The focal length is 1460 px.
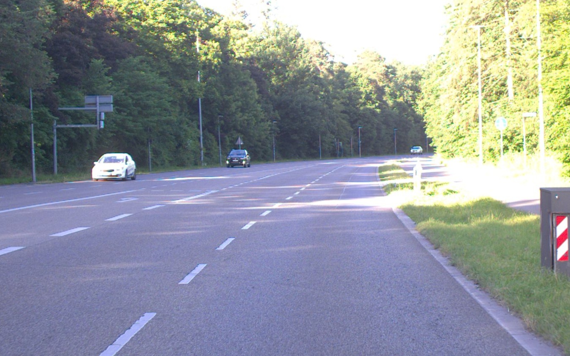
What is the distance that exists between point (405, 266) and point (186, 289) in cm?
441

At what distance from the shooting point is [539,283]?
15688 mm

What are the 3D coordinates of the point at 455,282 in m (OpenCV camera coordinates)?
(2.04, 1.24, 17.39)

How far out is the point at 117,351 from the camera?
37.1 feet

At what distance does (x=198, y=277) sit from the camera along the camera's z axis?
17642 millimetres

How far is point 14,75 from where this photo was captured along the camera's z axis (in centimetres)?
7273

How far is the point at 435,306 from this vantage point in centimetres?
1477

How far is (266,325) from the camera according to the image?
13.0 metres

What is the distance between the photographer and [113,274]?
18.4 metres

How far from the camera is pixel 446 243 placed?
77.9ft

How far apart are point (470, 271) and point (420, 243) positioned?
6271 millimetres

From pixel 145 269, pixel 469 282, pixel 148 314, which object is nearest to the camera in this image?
pixel 148 314

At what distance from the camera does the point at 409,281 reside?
17.6m

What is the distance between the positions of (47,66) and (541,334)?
214 ft

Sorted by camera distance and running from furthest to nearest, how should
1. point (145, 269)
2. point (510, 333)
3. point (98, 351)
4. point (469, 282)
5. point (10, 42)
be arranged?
point (10, 42) > point (145, 269) > point (469, 282) > point (510, 333) > point (98, 351)

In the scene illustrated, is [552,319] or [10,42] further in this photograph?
[10,42]

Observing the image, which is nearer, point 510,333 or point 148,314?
point 510,333

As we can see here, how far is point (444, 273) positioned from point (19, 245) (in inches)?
314

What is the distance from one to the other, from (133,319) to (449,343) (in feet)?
10.3

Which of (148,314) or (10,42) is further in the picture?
(10,42)

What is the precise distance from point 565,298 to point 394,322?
79.9 inches

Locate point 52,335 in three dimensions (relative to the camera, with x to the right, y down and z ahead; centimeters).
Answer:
(-195, 131, 1230)

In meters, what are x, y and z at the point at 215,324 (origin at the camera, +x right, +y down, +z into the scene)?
(-0.63, 1.31, 13.06)
